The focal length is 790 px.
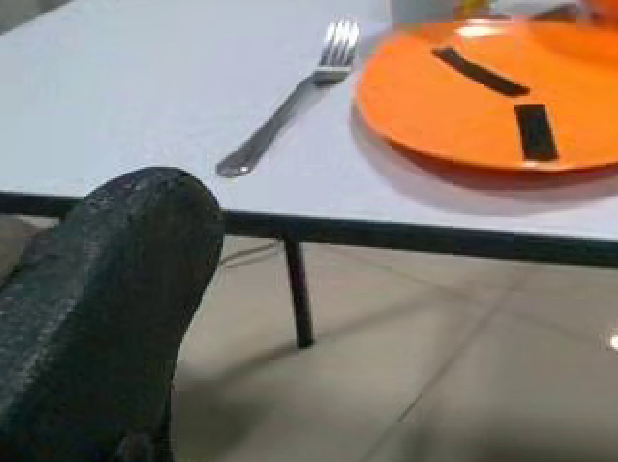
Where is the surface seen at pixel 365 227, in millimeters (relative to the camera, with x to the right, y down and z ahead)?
(27, -2, 376)

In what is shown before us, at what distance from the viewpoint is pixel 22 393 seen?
6.2 cm

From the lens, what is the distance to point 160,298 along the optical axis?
0.277ft

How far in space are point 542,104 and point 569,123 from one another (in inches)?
1.14

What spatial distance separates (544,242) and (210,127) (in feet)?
0.753

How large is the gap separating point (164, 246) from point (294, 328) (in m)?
1.282

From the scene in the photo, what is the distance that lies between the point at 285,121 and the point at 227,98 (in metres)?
0.062

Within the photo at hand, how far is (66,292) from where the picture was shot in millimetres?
70

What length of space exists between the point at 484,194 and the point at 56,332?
1.083ft

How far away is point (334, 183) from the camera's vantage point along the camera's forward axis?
409 mm

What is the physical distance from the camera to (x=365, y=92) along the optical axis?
1.519 feet

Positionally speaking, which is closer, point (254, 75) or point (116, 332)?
point (116, 332)

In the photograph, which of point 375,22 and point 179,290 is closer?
point 179,290

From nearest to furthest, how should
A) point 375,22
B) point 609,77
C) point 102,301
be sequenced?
point 102,301 → point 609,77 → point 375,22

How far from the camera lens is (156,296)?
0.273ft

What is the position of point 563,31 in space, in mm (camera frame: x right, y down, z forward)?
(176, -137, 514)

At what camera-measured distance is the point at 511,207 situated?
0.365 m

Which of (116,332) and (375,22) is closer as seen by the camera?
(116,332)

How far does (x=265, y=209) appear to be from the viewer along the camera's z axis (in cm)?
39.7

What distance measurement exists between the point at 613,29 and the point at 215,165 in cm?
28.4

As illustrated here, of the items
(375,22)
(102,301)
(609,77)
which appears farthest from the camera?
(375,22)

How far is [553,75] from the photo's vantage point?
473 millimetres

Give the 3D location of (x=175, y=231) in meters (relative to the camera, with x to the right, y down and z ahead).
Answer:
(-0.015, 0.000, 0.089)
